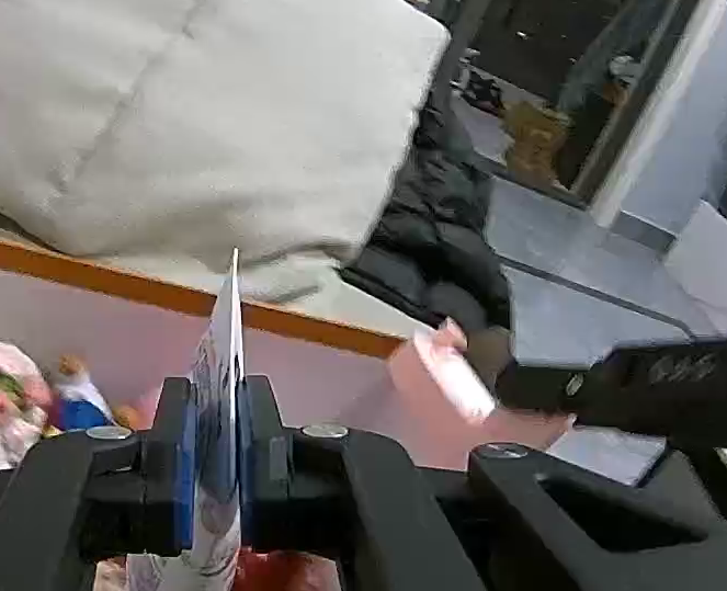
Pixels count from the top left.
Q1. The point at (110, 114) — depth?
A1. Maybe 58.7 centimeters.

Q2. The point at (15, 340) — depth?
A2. Maybe 40.6 centimeters.

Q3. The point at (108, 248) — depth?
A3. Maybe 59.0 centimeters.

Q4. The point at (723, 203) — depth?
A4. Maybe 302.7 centimeters.

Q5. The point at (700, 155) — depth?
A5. Maybe 299.9 centimeters.

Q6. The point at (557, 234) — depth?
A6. Maybe 284.1 centimeters.

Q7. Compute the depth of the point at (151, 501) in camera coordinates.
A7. Close to 9.6 centimeters.

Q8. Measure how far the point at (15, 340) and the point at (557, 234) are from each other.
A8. approx 259.5 centimeters

